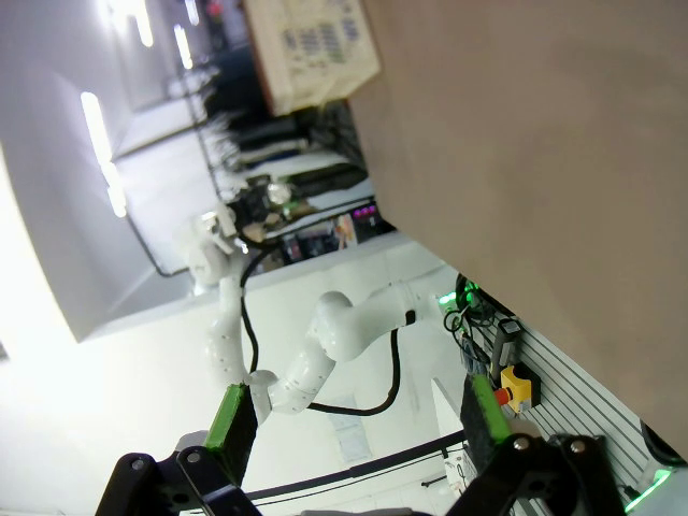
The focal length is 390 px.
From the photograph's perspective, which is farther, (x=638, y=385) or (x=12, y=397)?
(x=12, y=397)

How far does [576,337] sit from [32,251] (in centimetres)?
215.2

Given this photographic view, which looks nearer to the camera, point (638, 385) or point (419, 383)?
point (638, 385)

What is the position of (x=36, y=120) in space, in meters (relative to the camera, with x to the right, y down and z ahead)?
(-1.900, -0.894, 1.808)

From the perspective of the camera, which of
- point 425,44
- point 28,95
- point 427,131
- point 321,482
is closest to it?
point 425,44

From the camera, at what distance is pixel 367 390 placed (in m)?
1.71

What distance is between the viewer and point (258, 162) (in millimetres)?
1618

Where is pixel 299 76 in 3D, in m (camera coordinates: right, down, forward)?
(-0.075, -0.318, 0.617)

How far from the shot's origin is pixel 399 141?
0.71m

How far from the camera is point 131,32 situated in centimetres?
208.0

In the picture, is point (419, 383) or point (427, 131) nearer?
point (427, 131)

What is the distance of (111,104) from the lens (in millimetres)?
1949

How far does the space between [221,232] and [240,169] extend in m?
0.80

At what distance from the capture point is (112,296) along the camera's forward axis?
6.781 ft

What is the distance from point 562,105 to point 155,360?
6.132 feet

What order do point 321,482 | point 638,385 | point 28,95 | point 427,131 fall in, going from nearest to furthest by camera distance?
point 638,385 < point 427,131 < point 321,482 < point 28,95

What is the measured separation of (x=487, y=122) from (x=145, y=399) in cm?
194.9

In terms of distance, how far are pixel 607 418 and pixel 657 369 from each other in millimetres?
356

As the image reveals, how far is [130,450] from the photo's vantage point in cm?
181.1

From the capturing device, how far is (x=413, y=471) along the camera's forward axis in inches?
80.16

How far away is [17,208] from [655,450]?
7.775ft

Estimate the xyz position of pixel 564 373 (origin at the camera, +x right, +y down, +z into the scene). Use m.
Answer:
(0.382, 0.186, 0.598)

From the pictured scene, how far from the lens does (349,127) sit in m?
1.44
